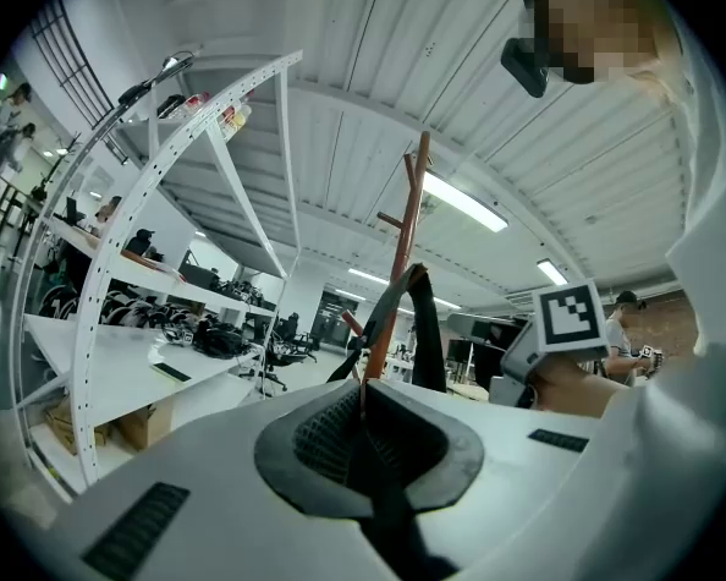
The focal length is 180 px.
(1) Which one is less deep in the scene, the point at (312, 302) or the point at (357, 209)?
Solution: The point at (357, 209).
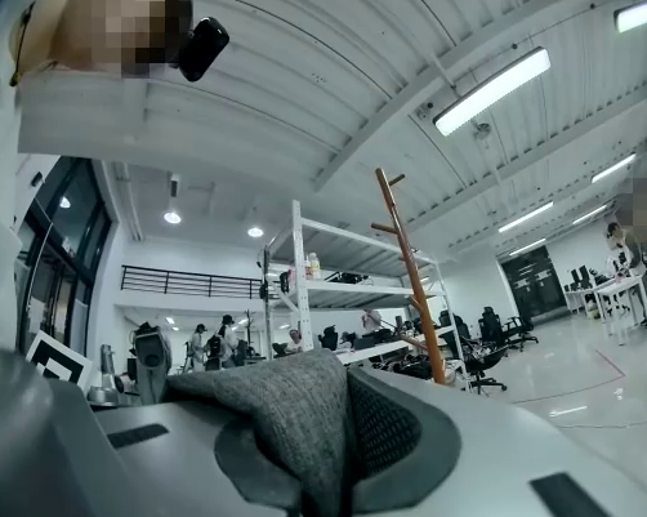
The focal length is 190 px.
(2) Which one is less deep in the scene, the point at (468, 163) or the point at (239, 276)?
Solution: The point at (468, 163).
